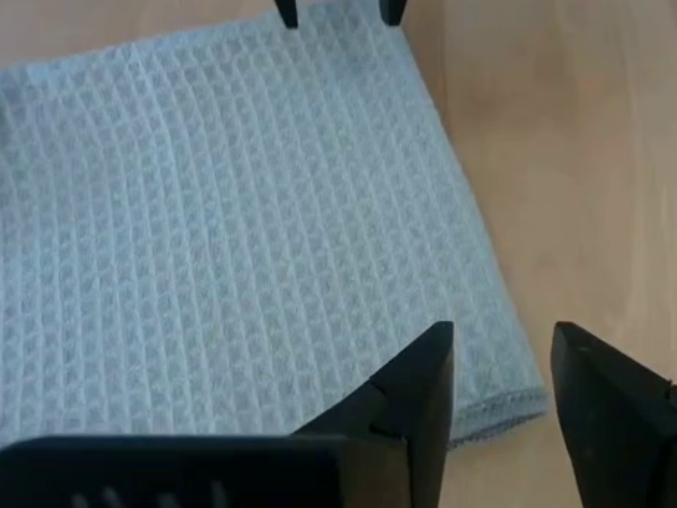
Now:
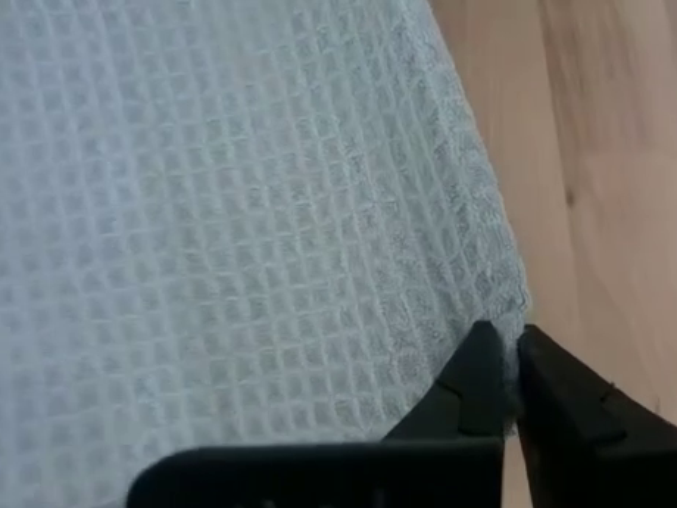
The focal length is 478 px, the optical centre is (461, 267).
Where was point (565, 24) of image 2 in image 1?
out of view
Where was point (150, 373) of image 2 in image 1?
hidden
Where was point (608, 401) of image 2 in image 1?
on the gripper
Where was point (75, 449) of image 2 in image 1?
hidden
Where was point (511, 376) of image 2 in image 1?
on the gripper
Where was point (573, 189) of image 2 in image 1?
out of view
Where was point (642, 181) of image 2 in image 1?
out of view
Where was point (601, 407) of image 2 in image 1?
on the gripper
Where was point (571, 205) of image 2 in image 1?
out of view
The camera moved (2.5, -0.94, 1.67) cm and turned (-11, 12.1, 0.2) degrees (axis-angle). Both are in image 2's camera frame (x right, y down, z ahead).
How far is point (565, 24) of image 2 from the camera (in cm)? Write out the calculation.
Match in image 1: out of view, so can't triangulate
Depth by eye: about 16.7 cm
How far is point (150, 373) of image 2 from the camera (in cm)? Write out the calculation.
Match in image 1: hidden, so can't triangulate
Depth by eye: about 13.5 cm
